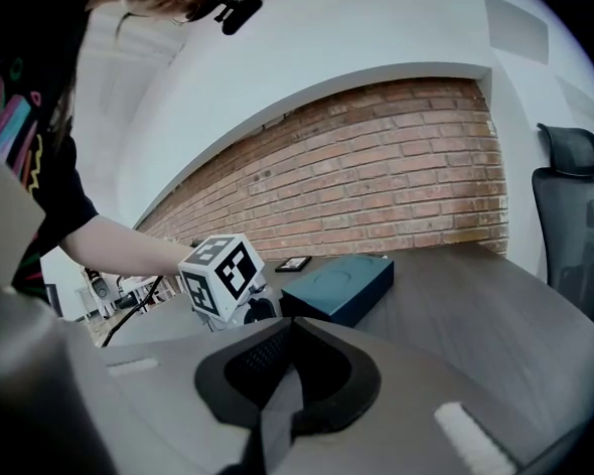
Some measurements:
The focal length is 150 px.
**How far is the box near <341, 287> from me, looking through this camera, in cm?**
About 27.5 cm.

**How far is the surface at <305, 272> from me, looking through this camera, in cm?**
About 55.5 cm.

**How far is the brick wall near <372, 190> from me, looking through this camera, in cm?**
About 53.9 cm.

**How far is the surface at <357, 116> from me, looking through this camera, in cm?**
About 48.6 cm.

